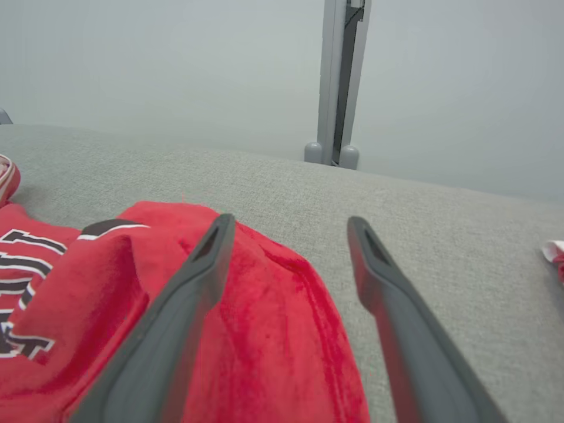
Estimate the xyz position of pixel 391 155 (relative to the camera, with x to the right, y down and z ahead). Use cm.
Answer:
(22.4, -11.5, 57.9)

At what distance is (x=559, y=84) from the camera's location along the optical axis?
0.415 m

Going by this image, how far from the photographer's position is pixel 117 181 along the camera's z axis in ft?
0.972

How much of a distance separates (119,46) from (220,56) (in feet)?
0.773

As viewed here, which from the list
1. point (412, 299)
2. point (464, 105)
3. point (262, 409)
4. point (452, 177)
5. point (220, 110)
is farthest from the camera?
point (220, 110)

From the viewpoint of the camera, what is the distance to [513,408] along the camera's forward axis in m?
0.132

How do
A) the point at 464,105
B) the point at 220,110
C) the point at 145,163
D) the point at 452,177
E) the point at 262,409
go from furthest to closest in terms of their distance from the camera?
1. the point at 220,110
2. the point at 452,177
3. the point at 464,105
4. the point at 145,163
5. the point at 262,409

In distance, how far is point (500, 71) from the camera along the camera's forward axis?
1.420ft

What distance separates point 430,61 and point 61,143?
566 millimetres

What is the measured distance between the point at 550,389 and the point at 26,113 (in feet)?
3.864

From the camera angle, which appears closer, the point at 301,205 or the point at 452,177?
the point at 301,205

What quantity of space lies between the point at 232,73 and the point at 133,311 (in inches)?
21.38

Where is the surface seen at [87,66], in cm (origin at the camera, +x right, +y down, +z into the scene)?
(-44.8, -33.6, 66.3)

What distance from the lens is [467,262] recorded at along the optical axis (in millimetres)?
206

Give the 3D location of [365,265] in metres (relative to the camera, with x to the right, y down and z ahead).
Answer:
(0.024, 0.016, 0.083)

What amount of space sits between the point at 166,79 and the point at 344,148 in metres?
0.409

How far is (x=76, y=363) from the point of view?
12.5 centimetres

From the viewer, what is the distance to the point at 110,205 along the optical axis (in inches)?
10.31

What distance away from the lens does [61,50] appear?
0.657 meters

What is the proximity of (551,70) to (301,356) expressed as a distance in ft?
1.850

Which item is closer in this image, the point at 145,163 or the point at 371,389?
the point at 371,389

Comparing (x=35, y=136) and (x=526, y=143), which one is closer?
(x=35, y=136)

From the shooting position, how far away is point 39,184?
0.970 feet
